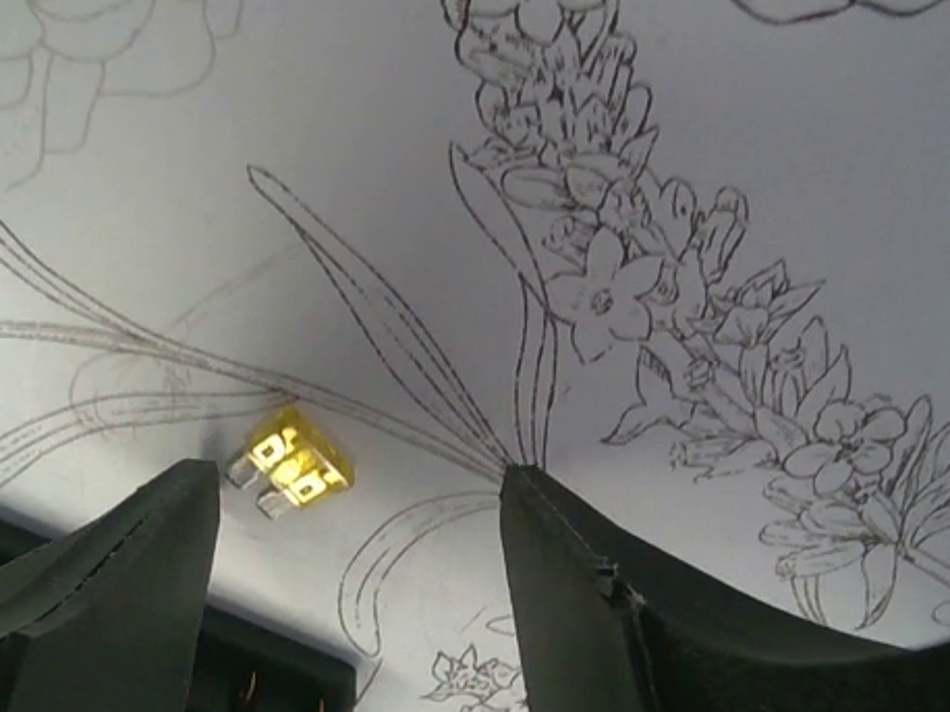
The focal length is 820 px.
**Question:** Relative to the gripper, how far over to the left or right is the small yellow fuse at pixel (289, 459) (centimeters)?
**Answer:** 1.0 left

